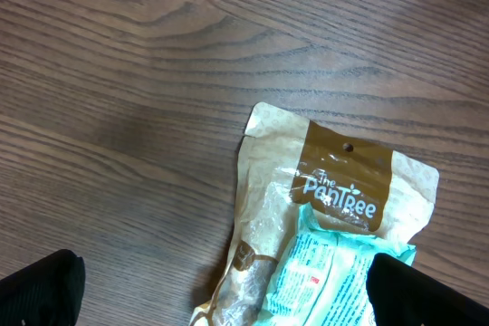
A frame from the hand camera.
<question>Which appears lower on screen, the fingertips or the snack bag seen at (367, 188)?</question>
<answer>In the photo, the fingertips appear lower than the snack bag seen at (367, 188).</answer>
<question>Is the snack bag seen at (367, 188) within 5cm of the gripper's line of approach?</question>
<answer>no</answer>
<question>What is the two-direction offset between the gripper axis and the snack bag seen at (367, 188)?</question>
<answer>The alignment correction needed for the snack bag seen at (367, 188) in the gripper's frame is 10.6cm right and 3.6cm down.</answer>
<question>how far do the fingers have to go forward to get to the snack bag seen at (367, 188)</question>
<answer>In the gripper's forward direction, the gap from the tips to the snack bag seen at (367, 188) measures 11.0cm.</answer>
